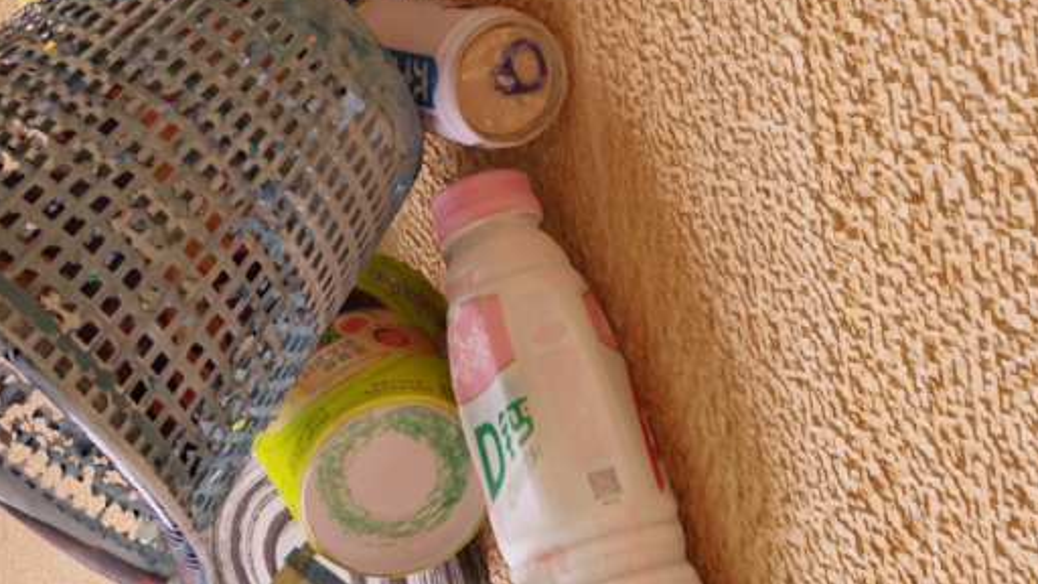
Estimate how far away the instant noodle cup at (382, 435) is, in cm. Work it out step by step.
Edges: (374, 255), (372, 577)
Physical size ≈ 13.4 cm
Size in pixels = √((374 − 372)² + (577 − 255)²) = 322 px
Focal length ≈ 1860 px
Depth = focal length × physical size / size in pixels = 1860 × 13.4 / 322 = 77.4 cm
